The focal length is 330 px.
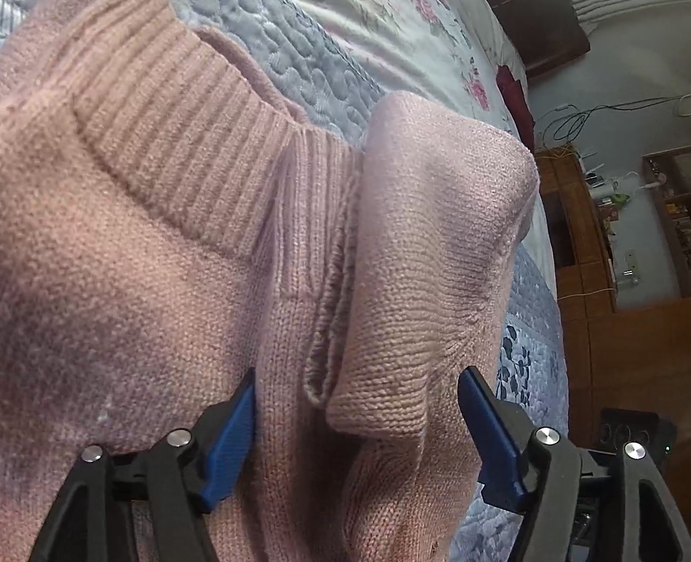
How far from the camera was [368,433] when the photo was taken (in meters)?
0.089

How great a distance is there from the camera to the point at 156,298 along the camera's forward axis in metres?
0.092

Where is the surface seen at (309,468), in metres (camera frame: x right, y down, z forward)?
(-0.014, 0.069, 0.107)

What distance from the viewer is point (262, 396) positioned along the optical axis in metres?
0.105

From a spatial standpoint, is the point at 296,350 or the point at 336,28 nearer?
the point at 296,350

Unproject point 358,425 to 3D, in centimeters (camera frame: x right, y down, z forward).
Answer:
(0.3, 4.2, 8.9)

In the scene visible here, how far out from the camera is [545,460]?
64 mm

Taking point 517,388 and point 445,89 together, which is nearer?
point 517,388

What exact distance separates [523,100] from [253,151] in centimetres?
127.6

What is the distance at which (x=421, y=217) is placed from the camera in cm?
11.6

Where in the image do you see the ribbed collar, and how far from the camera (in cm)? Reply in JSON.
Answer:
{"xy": [185, 113], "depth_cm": 10.3}

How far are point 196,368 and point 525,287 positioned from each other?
0.524 m

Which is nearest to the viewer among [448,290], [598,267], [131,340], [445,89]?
[131,340]

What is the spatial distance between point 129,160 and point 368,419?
11.1cm

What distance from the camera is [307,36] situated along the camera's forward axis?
202 millimetres

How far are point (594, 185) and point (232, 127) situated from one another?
8.053 ft

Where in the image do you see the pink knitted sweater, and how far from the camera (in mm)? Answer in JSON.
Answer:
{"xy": [148, 252], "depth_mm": 92}

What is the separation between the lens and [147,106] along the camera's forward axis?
88 mm

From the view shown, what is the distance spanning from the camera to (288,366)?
0.357ft
